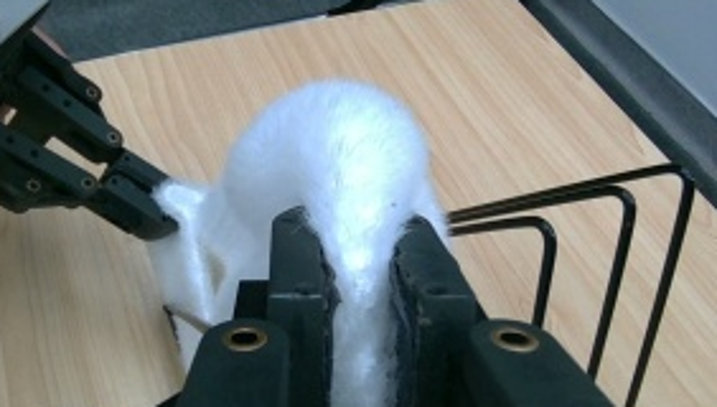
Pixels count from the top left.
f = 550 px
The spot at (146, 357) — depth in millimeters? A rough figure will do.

287

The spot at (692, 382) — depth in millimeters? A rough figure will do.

344

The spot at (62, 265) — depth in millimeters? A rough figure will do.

307

